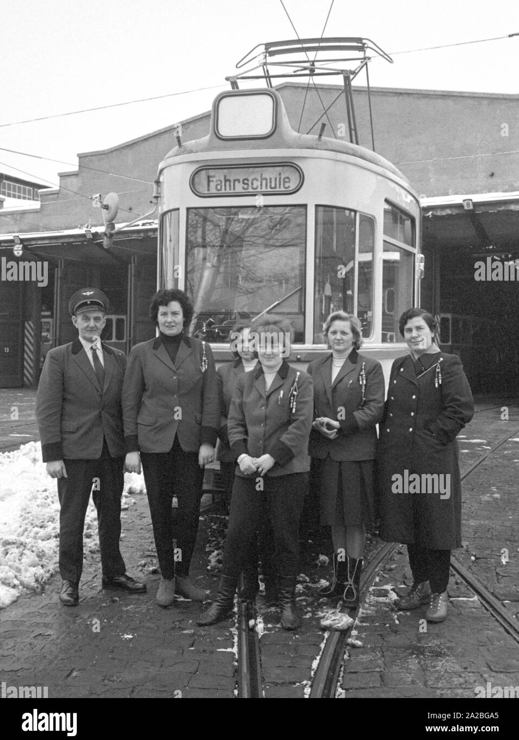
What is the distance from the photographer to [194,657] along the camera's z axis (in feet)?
12.1

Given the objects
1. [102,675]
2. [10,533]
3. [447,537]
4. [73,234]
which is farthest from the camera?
[73,234]

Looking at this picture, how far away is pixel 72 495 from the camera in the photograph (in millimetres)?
4499

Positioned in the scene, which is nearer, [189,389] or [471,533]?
[189,389]

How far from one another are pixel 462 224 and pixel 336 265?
13099 mm

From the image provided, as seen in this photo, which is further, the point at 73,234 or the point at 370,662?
the point at 73,234

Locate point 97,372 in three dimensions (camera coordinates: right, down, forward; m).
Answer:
(-1.03, 0.02, 4.57)

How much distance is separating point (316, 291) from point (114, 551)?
2.38m

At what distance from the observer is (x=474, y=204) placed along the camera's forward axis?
15.8 m

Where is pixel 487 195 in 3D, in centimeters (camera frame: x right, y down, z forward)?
(510, -390, 1594)

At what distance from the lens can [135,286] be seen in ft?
75.1

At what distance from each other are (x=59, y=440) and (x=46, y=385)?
35cm

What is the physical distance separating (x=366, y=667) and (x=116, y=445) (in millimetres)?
1998

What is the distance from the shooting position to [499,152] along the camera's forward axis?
63.4ft

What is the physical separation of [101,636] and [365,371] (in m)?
2.16

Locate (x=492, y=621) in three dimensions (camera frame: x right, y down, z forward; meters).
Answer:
(1.40, 1.51, 4.29)

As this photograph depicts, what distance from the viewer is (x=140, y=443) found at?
4.38 metres

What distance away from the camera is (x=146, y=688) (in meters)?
3.35

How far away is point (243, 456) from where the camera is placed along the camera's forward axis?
13.3 ft

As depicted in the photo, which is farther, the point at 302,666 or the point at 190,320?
the point at 190,320

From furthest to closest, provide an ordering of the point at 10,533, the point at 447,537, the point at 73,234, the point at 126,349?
the point at 126,349 > the point at 73,234 > the point at 10,533 > the point at 447,537

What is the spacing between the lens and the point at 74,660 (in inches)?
144

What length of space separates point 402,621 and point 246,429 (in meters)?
1.47
